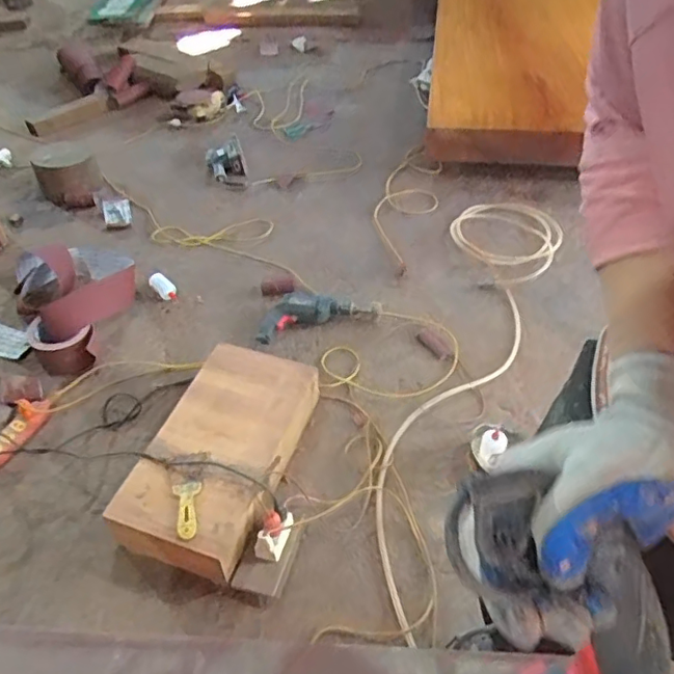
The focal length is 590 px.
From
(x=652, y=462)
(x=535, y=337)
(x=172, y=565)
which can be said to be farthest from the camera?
(x=535, y=337)

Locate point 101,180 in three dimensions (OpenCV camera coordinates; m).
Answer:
(-0.948, -0.630, 2.326)

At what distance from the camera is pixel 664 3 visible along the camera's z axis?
0.697 feet

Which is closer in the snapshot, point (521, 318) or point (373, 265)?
point (521, 318)

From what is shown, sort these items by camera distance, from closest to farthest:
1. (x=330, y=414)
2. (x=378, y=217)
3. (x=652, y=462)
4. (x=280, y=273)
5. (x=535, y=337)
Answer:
(x=652, y=462) < (x=330, y=414) < (x=535, y=337) < (x=280, y=273) < (x=378, y=217)

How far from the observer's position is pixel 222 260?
6.670ft

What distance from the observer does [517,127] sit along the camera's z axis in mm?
2292

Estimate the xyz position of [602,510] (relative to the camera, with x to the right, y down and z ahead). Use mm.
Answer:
(121, 79, 280)

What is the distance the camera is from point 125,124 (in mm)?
2627

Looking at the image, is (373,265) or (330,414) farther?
(373,265)

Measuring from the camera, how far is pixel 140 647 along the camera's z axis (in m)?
0.49

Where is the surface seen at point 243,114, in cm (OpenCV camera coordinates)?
(-44.5, -105.6, 276.5)

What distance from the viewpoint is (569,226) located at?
2127 millimetres

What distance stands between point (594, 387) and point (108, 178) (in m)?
2.25

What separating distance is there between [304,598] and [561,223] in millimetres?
1562

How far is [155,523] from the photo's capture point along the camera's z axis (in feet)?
4.09

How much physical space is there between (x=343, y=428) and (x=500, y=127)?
143.6 cm

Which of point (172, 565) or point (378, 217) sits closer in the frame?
point (172, 565)

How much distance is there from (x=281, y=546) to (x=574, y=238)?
1467mm

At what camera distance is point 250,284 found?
1938mm

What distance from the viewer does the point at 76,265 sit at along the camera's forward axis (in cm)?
202.6

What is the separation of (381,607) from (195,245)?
139.1 centimetres

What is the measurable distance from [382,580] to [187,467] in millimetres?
482
